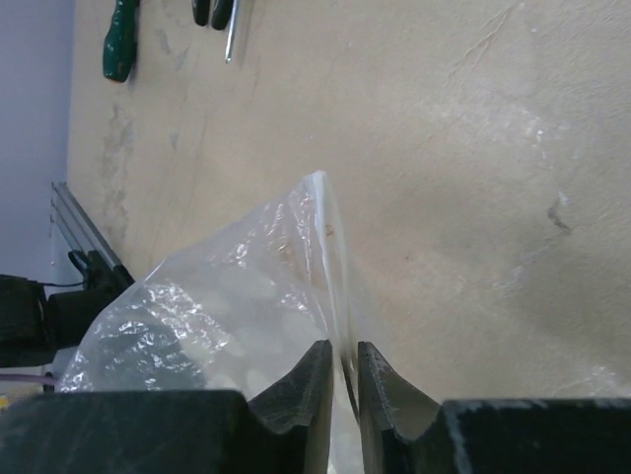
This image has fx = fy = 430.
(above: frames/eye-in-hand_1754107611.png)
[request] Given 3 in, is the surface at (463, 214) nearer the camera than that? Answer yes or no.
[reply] No
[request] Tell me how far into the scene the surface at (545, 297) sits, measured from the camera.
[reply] Roughly 6.6 in from the viewpoint.
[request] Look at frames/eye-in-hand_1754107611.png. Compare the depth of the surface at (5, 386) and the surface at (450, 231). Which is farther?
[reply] I'd go with the surface at (5, 386).
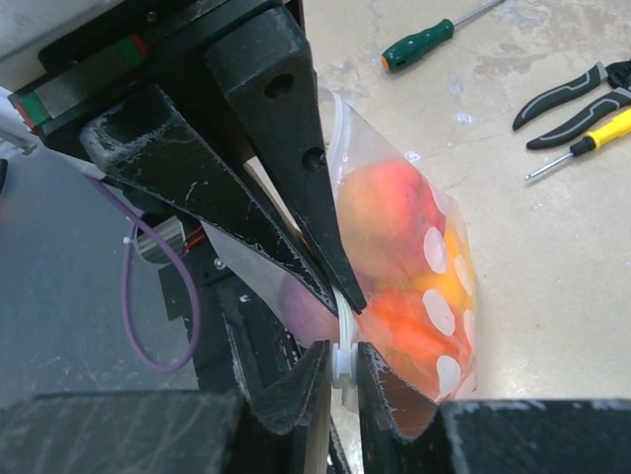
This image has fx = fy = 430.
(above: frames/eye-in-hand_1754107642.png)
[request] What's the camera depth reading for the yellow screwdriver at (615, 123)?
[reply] It's 14.5 in away.
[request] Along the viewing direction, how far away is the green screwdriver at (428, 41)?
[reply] Estimated at 18.7 in.
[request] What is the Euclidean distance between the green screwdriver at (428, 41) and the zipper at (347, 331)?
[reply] Around 16.5 in.
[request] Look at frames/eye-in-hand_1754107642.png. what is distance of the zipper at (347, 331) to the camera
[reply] 6.4 in, roughly.
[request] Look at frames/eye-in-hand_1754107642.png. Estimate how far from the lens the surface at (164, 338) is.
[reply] It's about 19.1 in away.
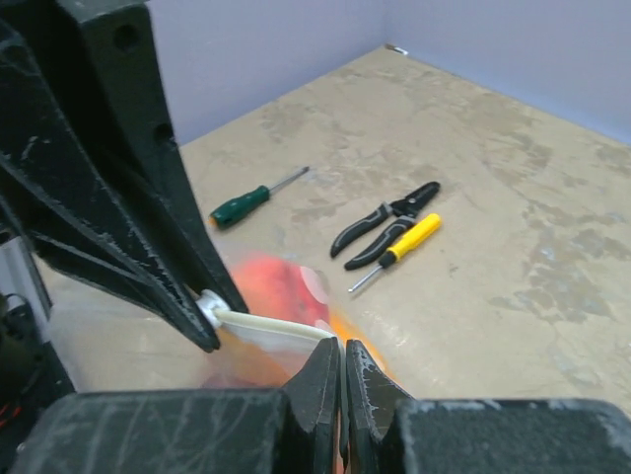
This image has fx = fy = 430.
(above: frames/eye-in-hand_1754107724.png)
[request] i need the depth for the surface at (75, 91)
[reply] The depth is 5.0 in.
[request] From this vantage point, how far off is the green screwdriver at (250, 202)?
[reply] 22.7 in from the camera.
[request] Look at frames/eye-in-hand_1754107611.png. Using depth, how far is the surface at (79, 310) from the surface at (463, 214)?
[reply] Approximately 17.6 in.
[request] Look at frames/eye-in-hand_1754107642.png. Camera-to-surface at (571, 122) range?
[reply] I'd estimate 15.4 in.
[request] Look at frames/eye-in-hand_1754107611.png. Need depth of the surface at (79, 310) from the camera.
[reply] Looks like 19.1 in.
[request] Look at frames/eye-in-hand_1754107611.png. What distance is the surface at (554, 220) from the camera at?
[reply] Depth: 6.4 in.
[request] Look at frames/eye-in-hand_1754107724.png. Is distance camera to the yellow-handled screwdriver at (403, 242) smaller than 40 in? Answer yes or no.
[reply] Yes
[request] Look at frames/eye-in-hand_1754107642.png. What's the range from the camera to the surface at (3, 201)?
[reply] Somewhere near 26.3 in.
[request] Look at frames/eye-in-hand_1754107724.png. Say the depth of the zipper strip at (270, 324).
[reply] Roughly 6.4 in.
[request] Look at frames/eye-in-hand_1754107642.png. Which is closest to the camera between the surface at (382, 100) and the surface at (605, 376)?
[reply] Should be the surface at (605, 376).
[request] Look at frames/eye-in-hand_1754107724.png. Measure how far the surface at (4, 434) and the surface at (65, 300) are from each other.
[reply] That's roughly 6.2 in.
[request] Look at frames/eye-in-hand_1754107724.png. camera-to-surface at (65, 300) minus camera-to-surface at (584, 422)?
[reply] About 19.7 in further away.
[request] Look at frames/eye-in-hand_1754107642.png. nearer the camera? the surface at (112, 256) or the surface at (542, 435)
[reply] The surface at (542, 435) is in front.
